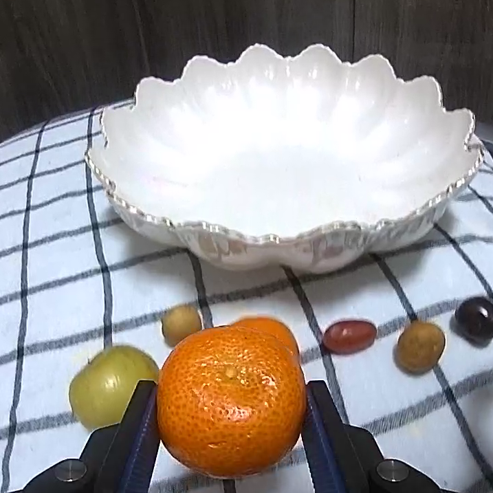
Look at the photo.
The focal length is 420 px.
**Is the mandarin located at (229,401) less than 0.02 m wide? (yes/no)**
No.

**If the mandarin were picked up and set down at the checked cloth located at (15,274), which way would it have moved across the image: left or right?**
Left.

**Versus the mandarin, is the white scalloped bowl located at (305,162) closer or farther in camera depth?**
Farther.

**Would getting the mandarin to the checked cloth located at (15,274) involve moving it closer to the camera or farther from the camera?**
Farther.

